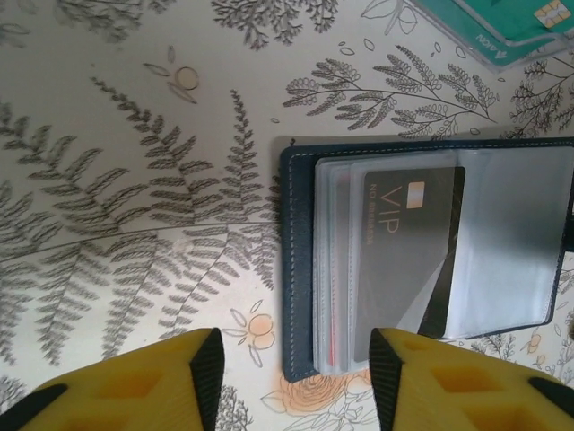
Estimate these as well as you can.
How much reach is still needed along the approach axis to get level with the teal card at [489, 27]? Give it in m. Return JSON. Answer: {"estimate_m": 0.091}
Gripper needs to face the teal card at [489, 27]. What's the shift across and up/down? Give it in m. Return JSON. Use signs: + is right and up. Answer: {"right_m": 0.079, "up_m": 0.079}
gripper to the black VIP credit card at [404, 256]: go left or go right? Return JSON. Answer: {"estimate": "right"}
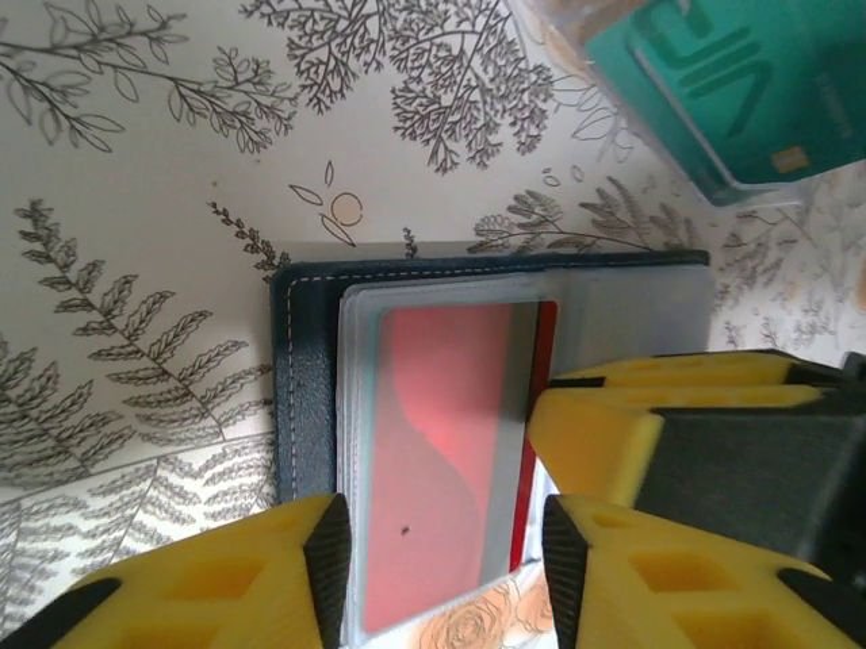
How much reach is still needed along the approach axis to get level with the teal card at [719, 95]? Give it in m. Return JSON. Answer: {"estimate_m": 0.087}
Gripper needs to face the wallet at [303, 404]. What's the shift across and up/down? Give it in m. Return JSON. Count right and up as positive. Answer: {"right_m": -0.031, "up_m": 0.005}
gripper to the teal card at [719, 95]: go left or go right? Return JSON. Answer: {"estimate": "right"}
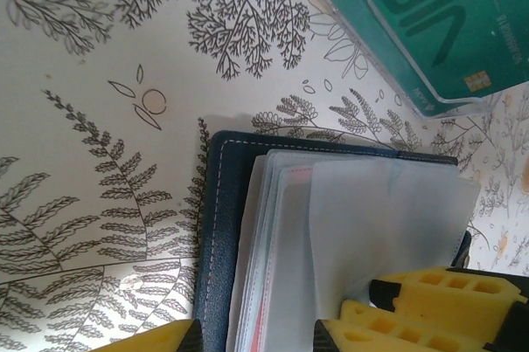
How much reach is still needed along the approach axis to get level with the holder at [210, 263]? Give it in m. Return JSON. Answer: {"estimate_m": 0.033}
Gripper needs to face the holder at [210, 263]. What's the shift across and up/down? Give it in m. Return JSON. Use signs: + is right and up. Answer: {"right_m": -0.017, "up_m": 0.001}
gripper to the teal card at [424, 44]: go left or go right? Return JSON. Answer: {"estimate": "right"}
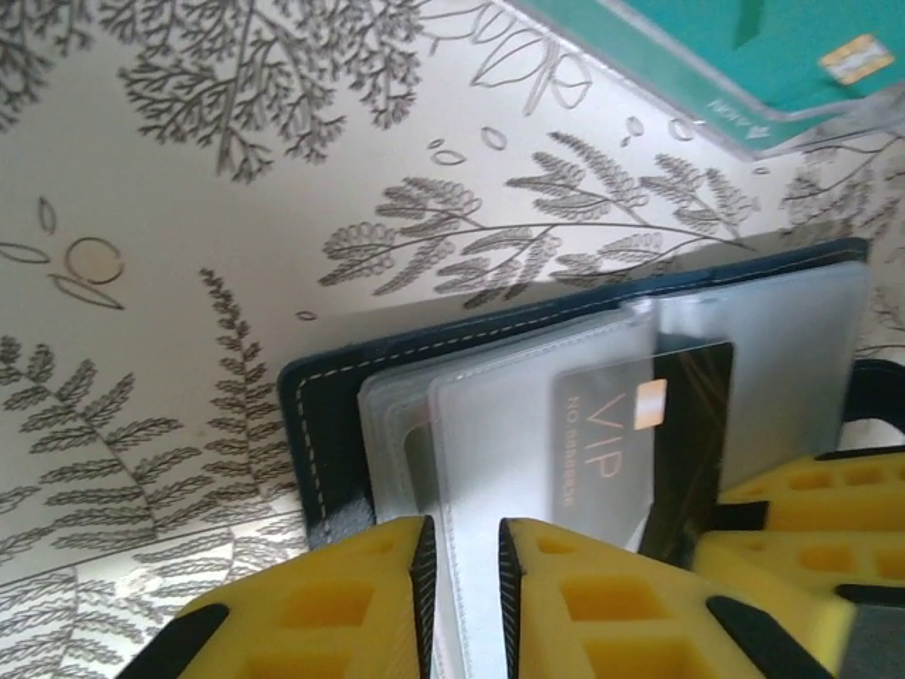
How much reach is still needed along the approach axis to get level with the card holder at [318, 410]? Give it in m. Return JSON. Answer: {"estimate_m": 0.015}
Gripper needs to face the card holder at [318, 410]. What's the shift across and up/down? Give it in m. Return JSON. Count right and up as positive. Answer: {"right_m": -0.027, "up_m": 0.016}
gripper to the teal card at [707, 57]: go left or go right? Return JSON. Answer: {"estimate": "right"}
